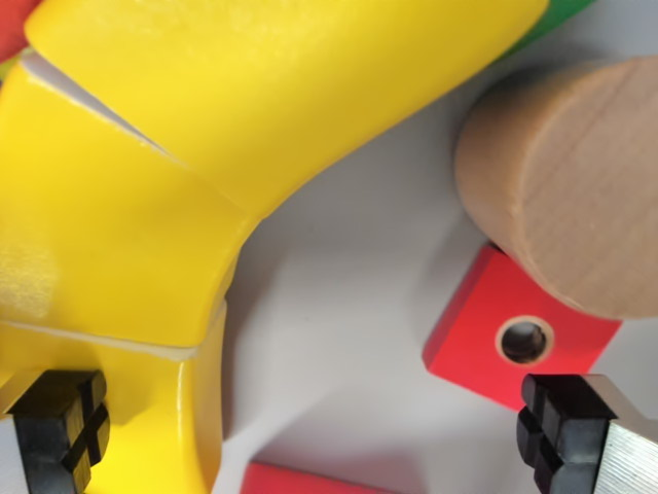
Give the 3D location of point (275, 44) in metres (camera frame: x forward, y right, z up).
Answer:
(0.069, -0.008, 0.027)

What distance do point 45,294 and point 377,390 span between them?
0.272ft

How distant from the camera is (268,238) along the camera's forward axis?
0.415 ft

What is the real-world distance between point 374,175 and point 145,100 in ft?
0.200

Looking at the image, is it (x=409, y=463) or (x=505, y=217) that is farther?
(x=409, y=463)

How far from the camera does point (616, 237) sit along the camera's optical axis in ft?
0.271

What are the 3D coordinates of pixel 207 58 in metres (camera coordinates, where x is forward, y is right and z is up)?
(0.070, -0.018, 0.026)

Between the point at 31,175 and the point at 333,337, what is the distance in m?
0.078

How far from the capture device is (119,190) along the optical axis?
81mm

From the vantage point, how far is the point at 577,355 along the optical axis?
12.6cm

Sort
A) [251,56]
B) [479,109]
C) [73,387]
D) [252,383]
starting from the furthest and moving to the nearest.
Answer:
1. [252,383]
2. [479,109]
3. [73,387]
4. [251,56]

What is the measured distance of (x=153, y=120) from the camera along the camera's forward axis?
0.245 feet

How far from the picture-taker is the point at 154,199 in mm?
82

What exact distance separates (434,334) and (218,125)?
0.264 feet

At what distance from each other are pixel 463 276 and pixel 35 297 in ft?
0.302

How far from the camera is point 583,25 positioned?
0.373 feet

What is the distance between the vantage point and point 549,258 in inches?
3.30

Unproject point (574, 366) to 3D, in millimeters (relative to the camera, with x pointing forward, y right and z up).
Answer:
(127, 57, -29)

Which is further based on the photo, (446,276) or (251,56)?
(446,276)

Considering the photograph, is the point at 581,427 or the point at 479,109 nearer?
the point at 581,427

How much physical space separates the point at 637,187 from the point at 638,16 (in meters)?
0.056

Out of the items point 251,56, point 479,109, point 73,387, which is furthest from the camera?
point 479,109

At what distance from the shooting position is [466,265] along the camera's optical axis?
0.422 ft
